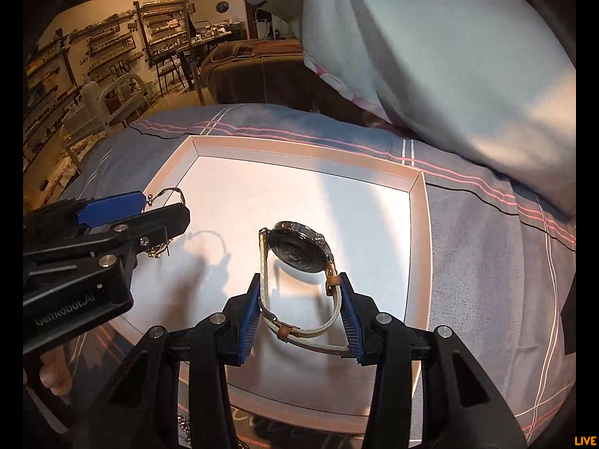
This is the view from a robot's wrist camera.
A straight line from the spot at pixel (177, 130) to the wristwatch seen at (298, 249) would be 37.7 centimeters long.
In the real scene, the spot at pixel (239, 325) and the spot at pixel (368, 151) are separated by 25.6 centimeters, point to point.
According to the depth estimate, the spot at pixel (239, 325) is 7.4 centimeters from the camera.
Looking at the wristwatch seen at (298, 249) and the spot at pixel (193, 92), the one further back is the spot at pixel (193, 92).
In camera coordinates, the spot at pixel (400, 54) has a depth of 20.6 centimeters.
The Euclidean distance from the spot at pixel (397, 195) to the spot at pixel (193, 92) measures 328.7 centimeters.
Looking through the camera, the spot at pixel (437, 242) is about 19.0 centimeters away.
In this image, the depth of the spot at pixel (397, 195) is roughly 22.6 centimeters.
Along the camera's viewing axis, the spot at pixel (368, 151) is 25.9 centimeters out.
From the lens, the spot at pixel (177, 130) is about 33.9 centimeters away.
